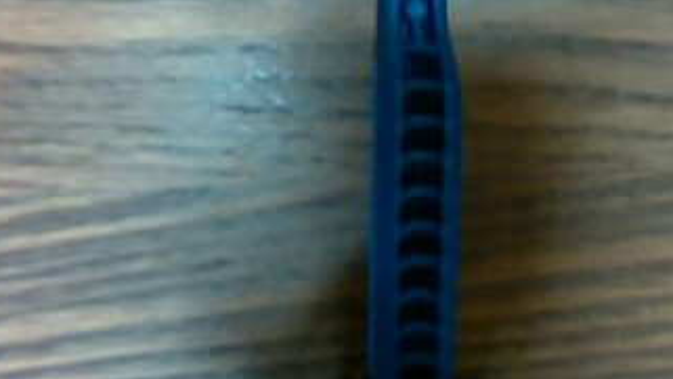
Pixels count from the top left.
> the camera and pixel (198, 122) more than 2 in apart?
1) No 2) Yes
2
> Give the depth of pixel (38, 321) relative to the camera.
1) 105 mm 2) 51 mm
1
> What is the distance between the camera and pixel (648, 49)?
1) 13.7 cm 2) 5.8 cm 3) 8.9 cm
3
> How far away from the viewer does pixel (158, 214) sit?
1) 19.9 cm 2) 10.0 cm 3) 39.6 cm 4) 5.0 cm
2
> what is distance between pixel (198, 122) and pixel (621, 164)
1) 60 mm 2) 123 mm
1
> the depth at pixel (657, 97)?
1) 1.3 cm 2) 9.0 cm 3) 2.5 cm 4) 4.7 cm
2
